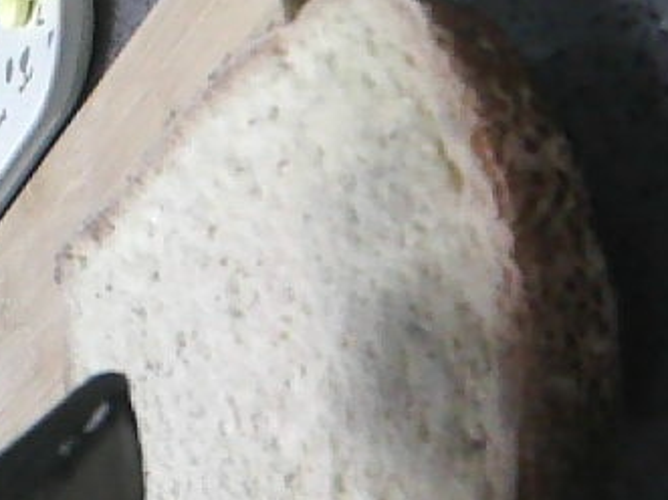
Operator: 1.1 cm forward along the gripper axis — would that still leave it short of the bread located at (342, 347)? Write 1 for yes and 0 for no.
Robot: 1
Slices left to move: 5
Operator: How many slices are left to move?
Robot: 5 slices
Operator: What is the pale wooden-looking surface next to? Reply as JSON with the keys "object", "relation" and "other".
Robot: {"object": "pale wooden-looking surface", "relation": "next to", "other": "bread"}
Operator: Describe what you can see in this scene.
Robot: A piece of bread with a pale, speckled inside and a brown crust fills most of the view, beside a light wooden-looking surface. Part of a white item with dark marks and a grey rim shows in the top left corner, and a dark, shiny tip reaches in at the lower left. The area to the right is very dark.
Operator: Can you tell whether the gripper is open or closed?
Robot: No, only one dark tip at the lower left is in view, so I can't tell whether the gripper is open or closed.
Operator: How far laterally do the gripper fingers have to travel to be aligned with the bread located at (342, 347)? Answer in centimetres.
Robot: 1.4 cm left
